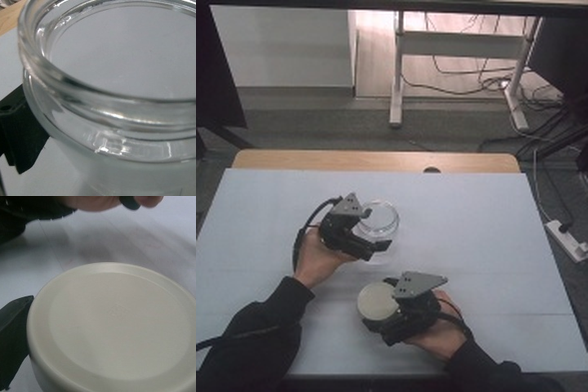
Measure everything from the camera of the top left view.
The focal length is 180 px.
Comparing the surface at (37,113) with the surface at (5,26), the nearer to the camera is the surface at (37,113).
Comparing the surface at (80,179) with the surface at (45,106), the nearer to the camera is the surface at (45,106).
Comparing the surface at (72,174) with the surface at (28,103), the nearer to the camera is the surface at (28,103).
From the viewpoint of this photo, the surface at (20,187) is 16 cm away.
